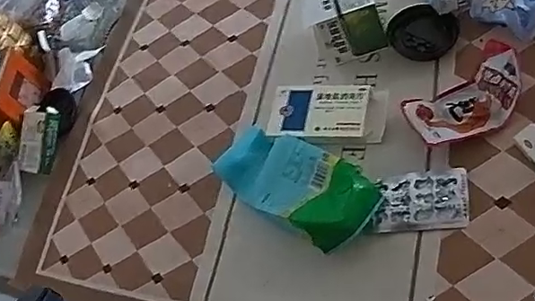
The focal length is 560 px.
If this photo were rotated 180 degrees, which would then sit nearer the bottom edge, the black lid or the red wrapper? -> The black lid
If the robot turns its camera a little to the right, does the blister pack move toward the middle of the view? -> Yes
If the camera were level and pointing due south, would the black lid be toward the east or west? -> West
